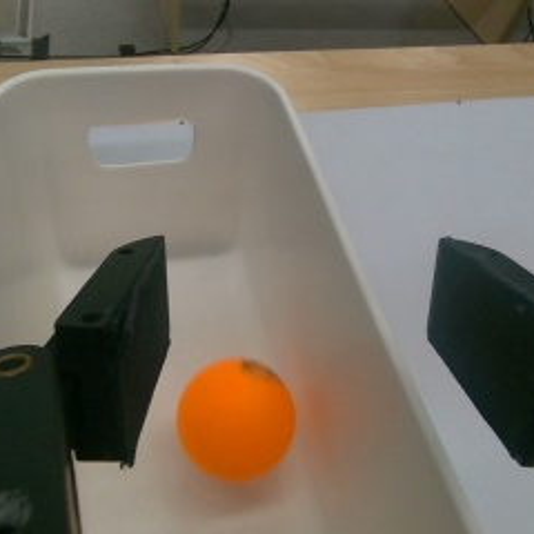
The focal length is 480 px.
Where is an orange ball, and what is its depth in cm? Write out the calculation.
Pixel: (239, 419)
Edge pixels: (235, 359), (235, 481)
Span in pixels = 481 - 359 = 122 px
Real span ~ 4.1 cm
Depth = focal length * real span / span in pixels = 480 * 4.1 / 122 = 16.1 cm
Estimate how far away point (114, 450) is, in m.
0.07
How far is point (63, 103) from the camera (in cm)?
17.0
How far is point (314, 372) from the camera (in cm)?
17.1
